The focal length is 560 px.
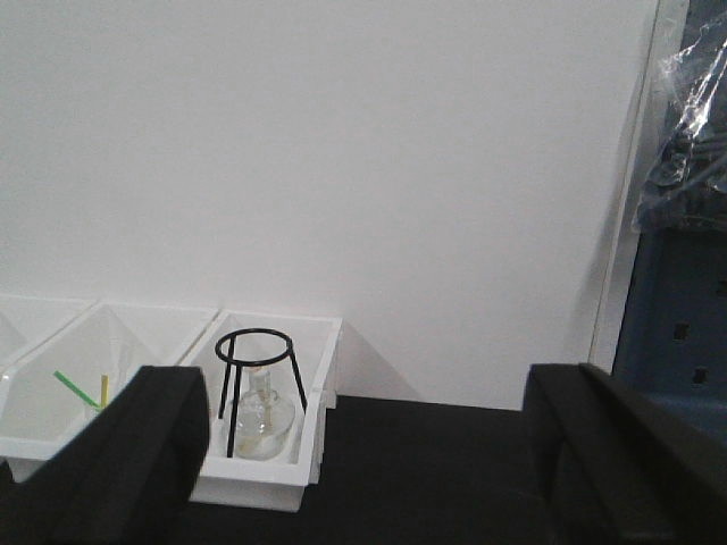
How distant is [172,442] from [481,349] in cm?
65.4

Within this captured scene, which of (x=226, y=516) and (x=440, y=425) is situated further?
(x=440, y=425)

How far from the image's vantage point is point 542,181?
0.644 metres

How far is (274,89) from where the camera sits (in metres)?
0.636

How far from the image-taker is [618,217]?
64.4 cm

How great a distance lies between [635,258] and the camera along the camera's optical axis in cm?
64.5

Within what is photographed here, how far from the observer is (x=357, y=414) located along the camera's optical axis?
70.7 cm

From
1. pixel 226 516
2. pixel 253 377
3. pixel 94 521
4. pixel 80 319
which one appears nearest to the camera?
pixel 94 521

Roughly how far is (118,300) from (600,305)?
605 mm

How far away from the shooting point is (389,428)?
684 millimetres

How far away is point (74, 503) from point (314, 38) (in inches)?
23.86

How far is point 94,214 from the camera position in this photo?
69.9cm

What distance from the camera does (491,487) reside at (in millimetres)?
595

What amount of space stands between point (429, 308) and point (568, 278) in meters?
0.169

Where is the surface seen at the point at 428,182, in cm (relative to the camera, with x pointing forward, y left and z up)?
(65.4, -8.0, 8.4)

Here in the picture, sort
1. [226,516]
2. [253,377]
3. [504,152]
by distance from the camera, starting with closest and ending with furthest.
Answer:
[226,516] → [253,377] → [504,152]

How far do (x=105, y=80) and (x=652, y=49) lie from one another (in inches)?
23.60

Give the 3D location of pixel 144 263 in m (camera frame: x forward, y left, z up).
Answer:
(0.715, 0.272, -0.013)

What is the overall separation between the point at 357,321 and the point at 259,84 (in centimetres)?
30.9

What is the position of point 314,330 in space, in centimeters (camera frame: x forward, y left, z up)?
(70.8, 5.8, -9.8)

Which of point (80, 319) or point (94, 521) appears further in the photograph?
point (80, 319)

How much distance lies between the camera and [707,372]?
66.6cm

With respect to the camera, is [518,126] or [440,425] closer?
[518,126]
